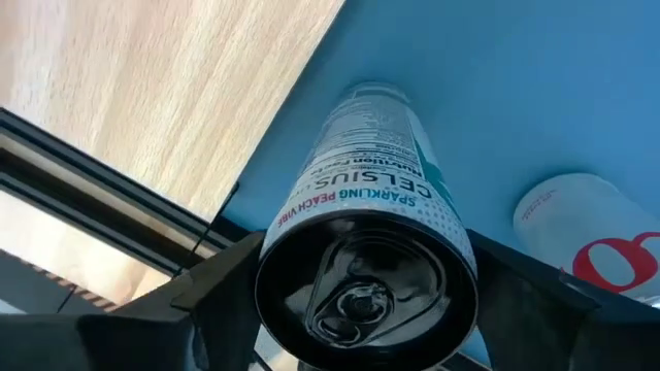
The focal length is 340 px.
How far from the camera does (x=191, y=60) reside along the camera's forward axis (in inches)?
6.25

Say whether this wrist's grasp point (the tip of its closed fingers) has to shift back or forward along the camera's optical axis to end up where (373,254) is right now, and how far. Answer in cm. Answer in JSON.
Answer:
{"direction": "back", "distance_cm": 3.4}

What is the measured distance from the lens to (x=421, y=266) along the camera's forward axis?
3.00 inches

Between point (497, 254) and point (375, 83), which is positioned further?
point (375, 83)

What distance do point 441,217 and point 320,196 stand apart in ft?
0.095

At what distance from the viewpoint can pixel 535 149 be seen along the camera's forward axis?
21.1 centimetres

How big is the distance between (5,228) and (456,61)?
0.344 m

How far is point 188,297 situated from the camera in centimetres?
6.4

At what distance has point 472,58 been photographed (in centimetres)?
19.0

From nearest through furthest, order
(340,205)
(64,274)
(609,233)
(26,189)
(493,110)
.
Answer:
(340,205), (609,233), (493,110), (26,189), (64,274)

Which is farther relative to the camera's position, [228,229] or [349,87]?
[228,229]

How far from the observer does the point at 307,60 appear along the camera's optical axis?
156mm

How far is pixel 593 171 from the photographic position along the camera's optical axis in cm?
21.5

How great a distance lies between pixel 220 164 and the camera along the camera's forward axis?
18.3 centimetres

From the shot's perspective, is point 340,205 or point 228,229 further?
point 228,229

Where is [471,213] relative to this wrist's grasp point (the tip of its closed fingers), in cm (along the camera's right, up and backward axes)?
(8.7, 0.2, -12.5)

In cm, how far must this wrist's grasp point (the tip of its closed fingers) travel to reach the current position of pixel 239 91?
10.4

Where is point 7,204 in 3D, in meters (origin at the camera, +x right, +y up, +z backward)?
(-0.239, -0.011, -0.243)

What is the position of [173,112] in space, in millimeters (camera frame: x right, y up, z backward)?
(-82, 39, -171)

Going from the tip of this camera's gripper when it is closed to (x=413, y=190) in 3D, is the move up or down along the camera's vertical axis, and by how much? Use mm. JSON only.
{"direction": "up", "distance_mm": 19}

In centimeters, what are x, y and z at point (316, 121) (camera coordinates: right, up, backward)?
(-1.1, 4.4, -21.4)

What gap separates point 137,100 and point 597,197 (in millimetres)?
263

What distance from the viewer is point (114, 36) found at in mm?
156

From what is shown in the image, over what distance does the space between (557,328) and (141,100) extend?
190mm

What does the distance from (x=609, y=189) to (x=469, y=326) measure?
19.1 cm

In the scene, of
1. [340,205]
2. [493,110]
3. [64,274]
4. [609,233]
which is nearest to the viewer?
[340,205]

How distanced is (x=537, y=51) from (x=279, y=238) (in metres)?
0.190
